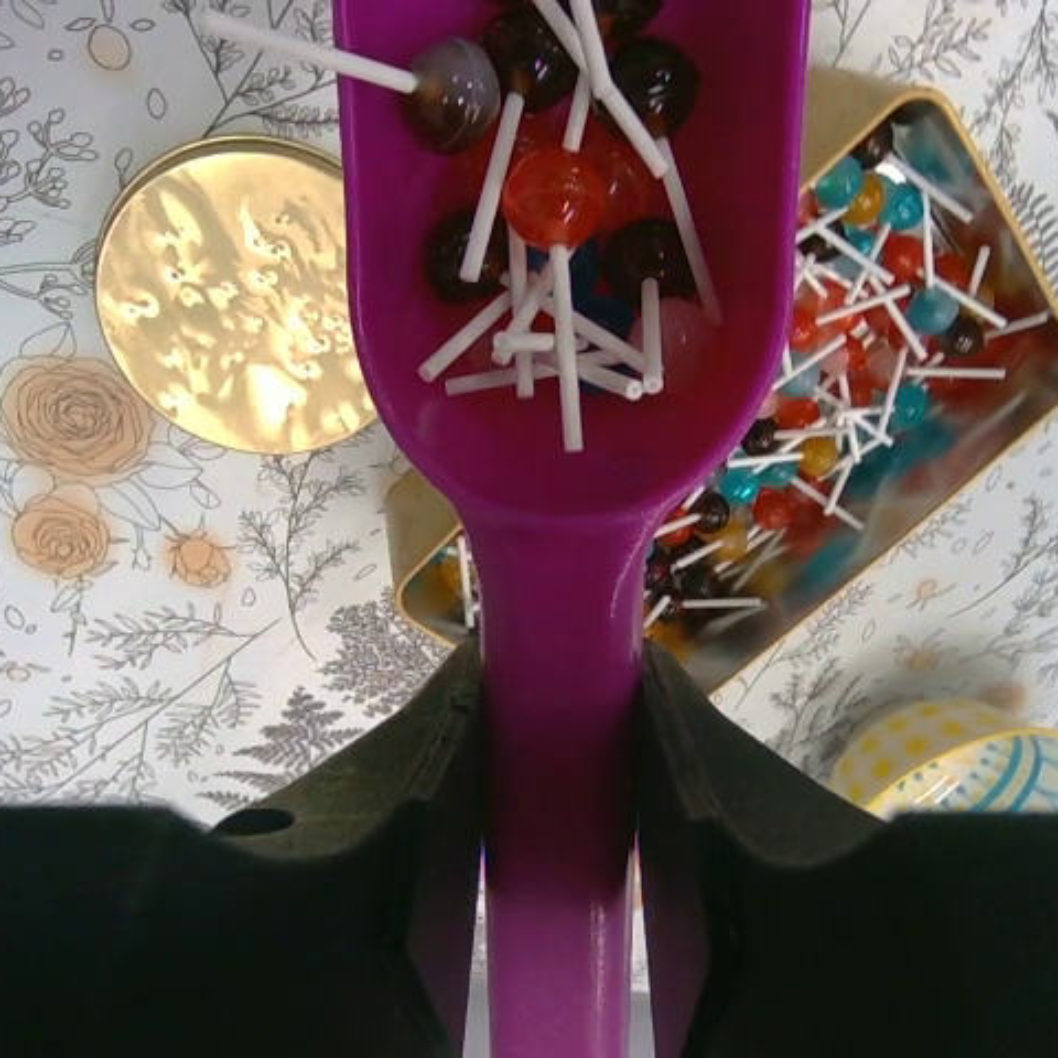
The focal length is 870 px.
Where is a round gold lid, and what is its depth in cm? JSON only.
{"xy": [241, 298], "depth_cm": 22.4}
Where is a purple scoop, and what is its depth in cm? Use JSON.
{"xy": [563, 662], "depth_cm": 11.5}
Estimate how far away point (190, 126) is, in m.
0.209
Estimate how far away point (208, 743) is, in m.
0.318
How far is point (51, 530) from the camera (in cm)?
25.8
